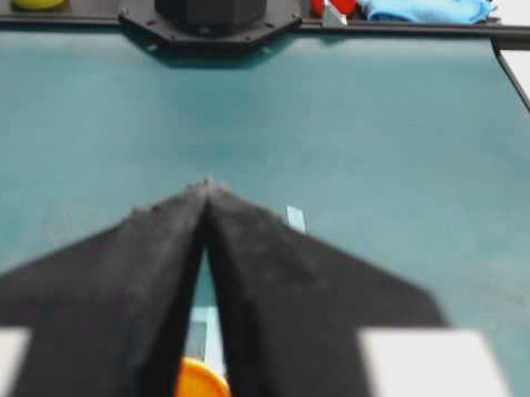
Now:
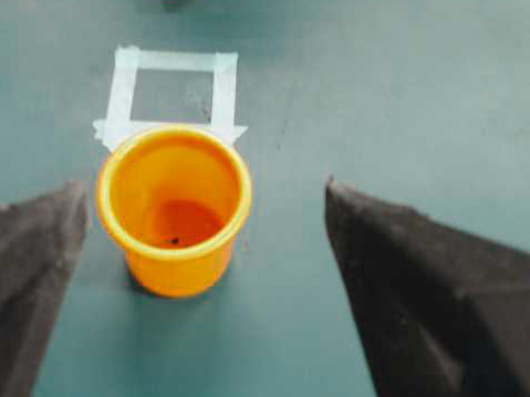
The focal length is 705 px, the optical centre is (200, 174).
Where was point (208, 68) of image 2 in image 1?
[203, 319]
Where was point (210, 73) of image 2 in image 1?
[204, 323]
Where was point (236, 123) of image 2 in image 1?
[224, 363]
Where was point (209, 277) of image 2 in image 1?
out of view
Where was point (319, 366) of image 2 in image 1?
out of view
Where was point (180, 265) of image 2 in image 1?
out of view
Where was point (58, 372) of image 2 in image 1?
out of view
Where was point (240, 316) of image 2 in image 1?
out of view
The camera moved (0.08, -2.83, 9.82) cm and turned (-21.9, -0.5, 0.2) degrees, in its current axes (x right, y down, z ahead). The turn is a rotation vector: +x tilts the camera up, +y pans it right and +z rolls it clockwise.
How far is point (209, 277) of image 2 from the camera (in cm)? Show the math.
In image 1: out of view, so can't triangulate
Depth by eye ≈ 29.3 cm
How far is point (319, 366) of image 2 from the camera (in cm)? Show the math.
In image 1: out of view, so can't triangulate
Depth by eye ≈ 28.9 cm
